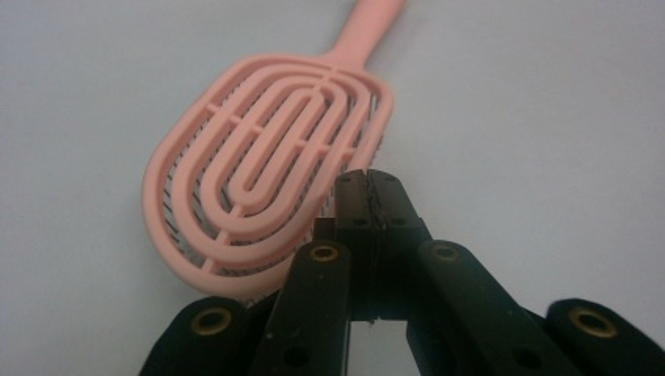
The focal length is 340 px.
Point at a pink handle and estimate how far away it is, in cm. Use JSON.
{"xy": [347, 49], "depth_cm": 17.5}
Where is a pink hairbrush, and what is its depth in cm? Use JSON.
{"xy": [283, 126], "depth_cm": 13.3}
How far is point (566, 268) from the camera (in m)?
0.140
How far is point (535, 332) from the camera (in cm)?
5.2
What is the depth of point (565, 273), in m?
0.139
